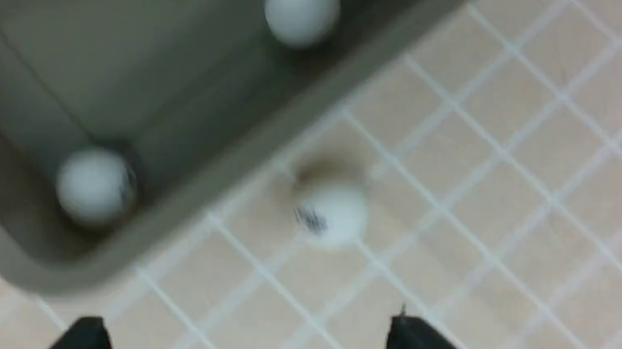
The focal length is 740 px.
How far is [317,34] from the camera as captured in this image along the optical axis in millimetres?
373

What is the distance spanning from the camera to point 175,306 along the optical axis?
0.364m

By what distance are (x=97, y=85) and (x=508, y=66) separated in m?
0.218

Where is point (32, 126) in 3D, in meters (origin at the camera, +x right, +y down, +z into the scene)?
(-0.140, -0.024, 0.359)

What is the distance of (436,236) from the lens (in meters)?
0.390

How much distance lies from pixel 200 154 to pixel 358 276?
102 mm

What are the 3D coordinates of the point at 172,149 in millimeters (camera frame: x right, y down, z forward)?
(-70, -13, 369)

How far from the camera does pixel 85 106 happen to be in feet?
1.198

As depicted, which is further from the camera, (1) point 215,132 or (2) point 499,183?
(2) point 499,183

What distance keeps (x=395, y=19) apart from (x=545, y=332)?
18.7cm

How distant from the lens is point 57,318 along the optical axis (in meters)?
0.355

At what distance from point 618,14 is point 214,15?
0.221m

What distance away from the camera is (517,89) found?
0.410 m

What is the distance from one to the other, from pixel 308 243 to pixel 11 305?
0.152m

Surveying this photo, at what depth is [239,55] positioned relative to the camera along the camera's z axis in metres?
0.383

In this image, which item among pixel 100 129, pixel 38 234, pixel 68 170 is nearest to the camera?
pixel 38 234

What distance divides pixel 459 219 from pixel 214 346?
0.468 ft

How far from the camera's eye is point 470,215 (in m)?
0.395

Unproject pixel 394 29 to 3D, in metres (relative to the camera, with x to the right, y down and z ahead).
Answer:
(0.034, -0.059, 0.307)

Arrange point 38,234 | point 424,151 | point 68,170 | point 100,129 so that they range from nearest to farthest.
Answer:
point 38,234, point 68,170, point 100,129, point 424,151

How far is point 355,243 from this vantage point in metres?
0.383

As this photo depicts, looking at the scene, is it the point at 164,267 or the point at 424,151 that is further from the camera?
the point at 424,151
